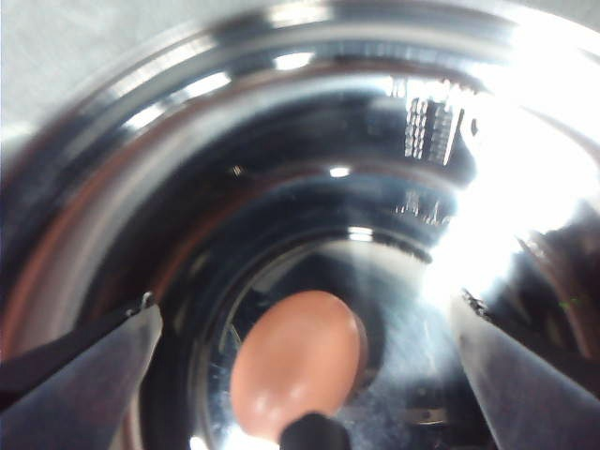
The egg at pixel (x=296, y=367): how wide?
2.2in
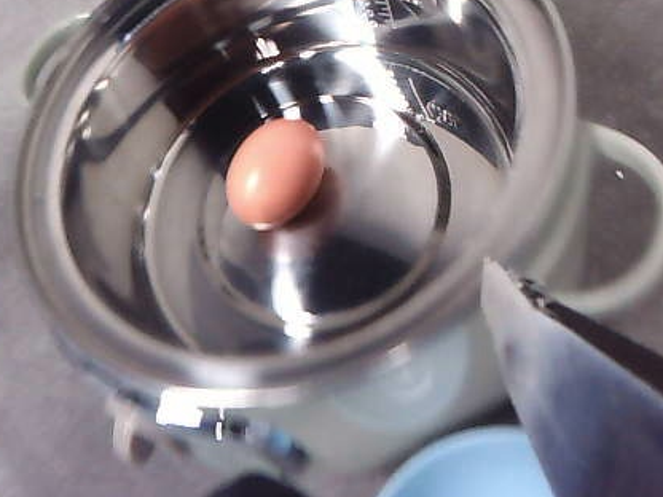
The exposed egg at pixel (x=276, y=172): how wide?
1.8in
